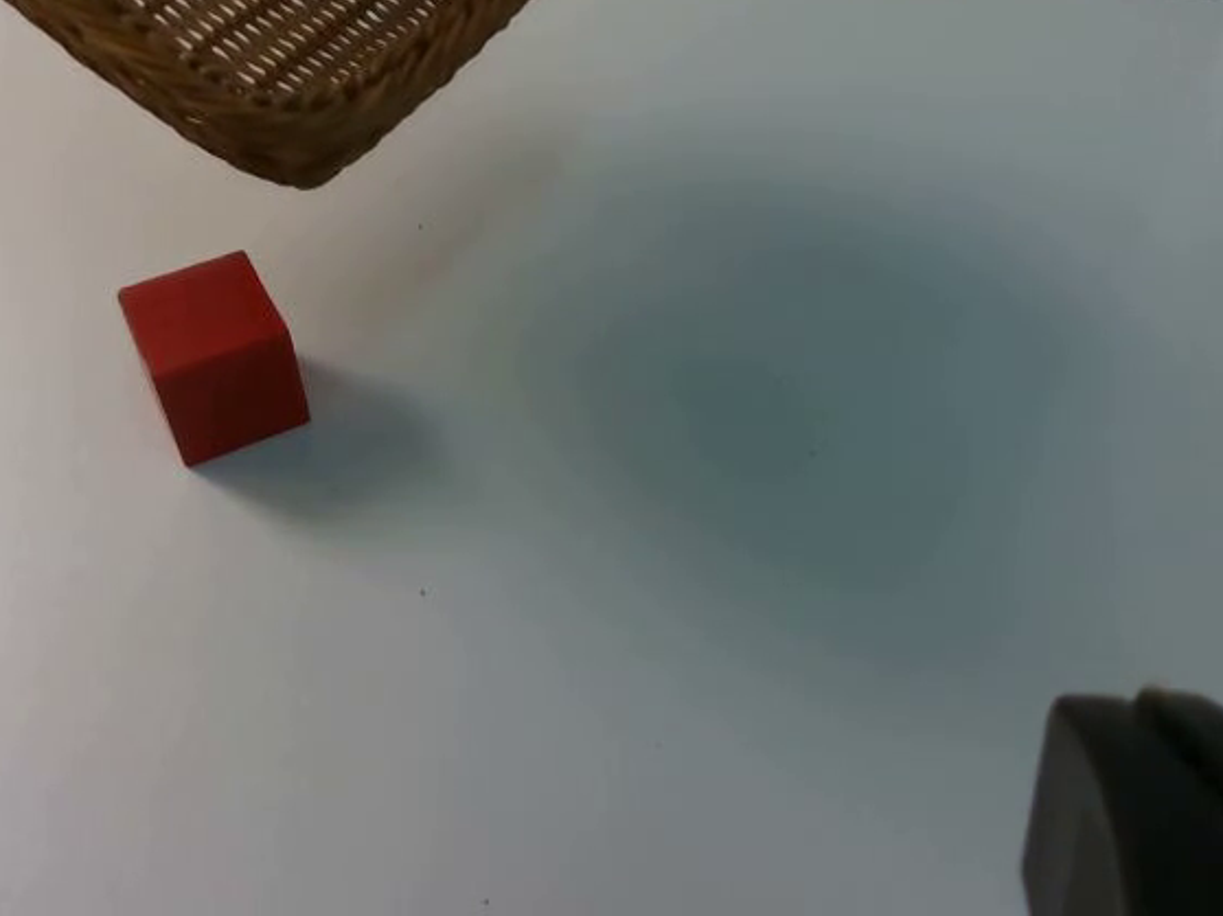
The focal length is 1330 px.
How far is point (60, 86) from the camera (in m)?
0.65
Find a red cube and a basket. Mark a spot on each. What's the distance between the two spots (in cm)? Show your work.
Red cube: pixel (213, 336), depth ~ 46.7 cm
Basket: pixel (281, 7), depth ~ 47.3 cm
Gap in the image plane ~ 11.8 cm
Depth gap = 47.3 - 46.7 = 0.6 cm
Distance = sqrt(gap in the image plane**2 + depth gap**2) = sqrt(11.8**2 + 0.6**2) = 11.8 cm
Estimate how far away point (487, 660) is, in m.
0.45
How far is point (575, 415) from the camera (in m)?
0.52
